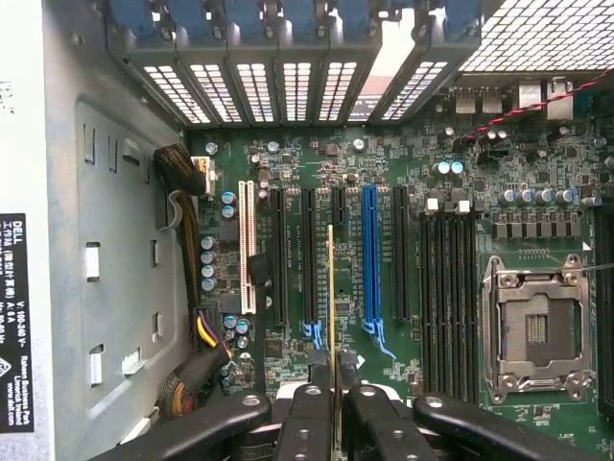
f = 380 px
measured depth of the spot at pixel (527, 397) = 26.1 centimetres
point-to-point distance the spot at pixel (274, 384)–the spot at pixel (77, 331) = 16.0 centimetres
camera depth of the spot at pixel (274, 384) = 25.7 centimetres
the spot at pixel (77, 331) depth estimate = 12.4 centimetres
the spot at pixel (219, 189) z-depth = 25.6 centimetres
estimated depth of the spot at pixel (33, 426) = 11.0 centimetres
line length the spot at pixel (232, 286) to the spot at pixel (527, 397) = 21.9 centimetres
